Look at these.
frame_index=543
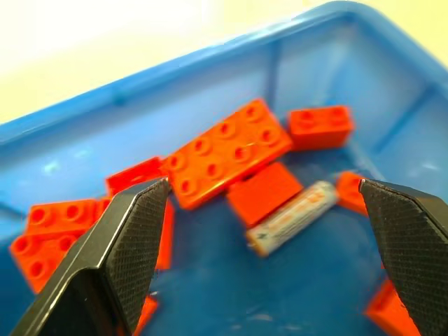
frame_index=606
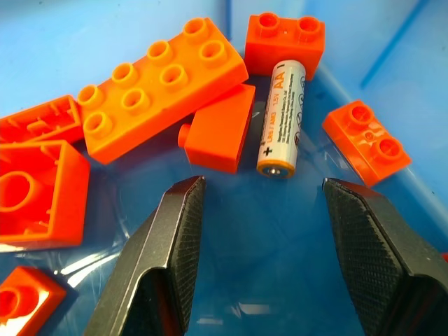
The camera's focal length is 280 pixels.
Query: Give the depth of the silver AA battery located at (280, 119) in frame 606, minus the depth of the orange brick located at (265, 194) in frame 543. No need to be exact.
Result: -4cm
